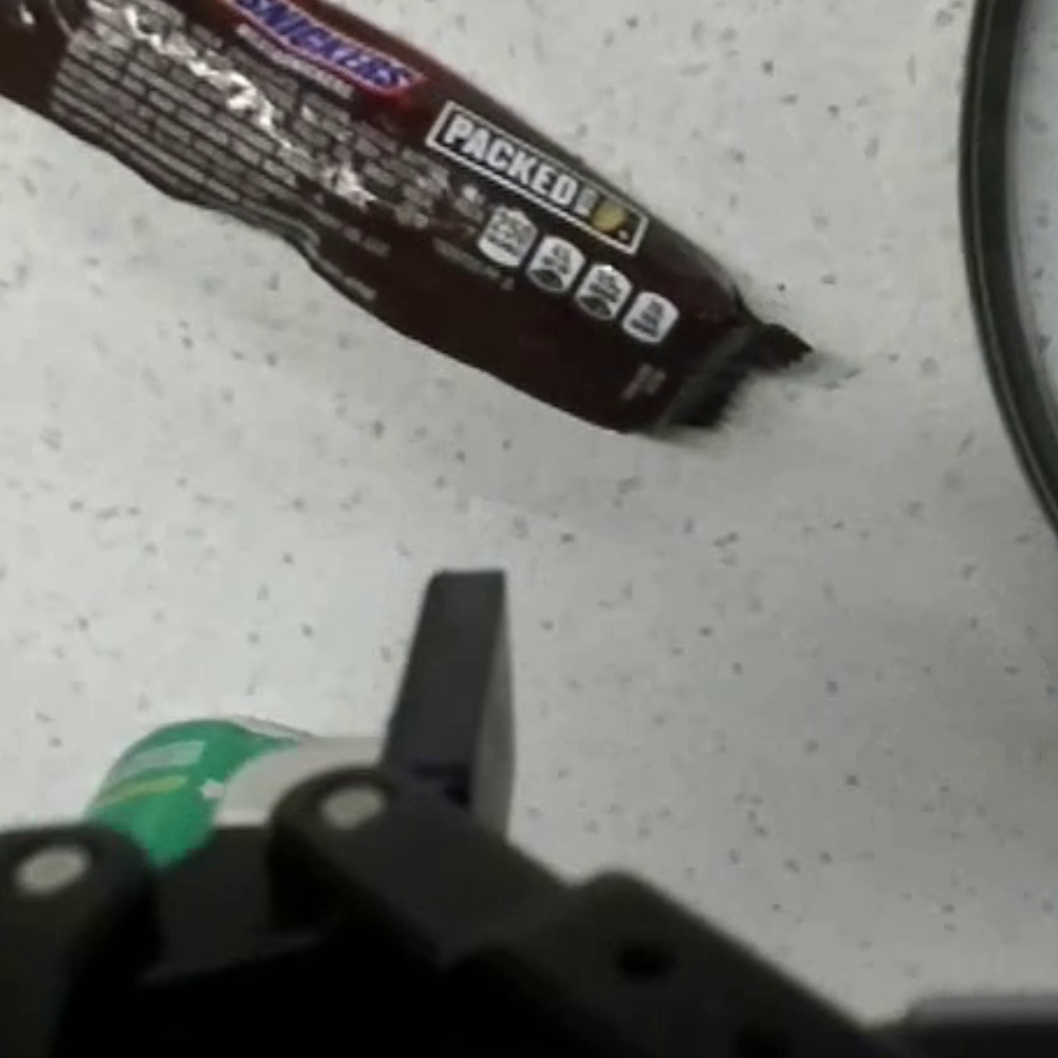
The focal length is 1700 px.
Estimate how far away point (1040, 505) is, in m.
0.288
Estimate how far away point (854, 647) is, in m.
0.316
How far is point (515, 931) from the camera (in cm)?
9.5
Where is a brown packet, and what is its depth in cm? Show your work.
Position in the image: (275, 112)
Endpoints: (328, 280), (451, 72)
Size in the image = sqrt((451 - 328)**2 + (280 - 72)**2) = 242 px
Actual size ~ 3.8 cm
Depth = focal length * actual size / size in the image = 1700 * 3.8 / 242 = 26.7 cm
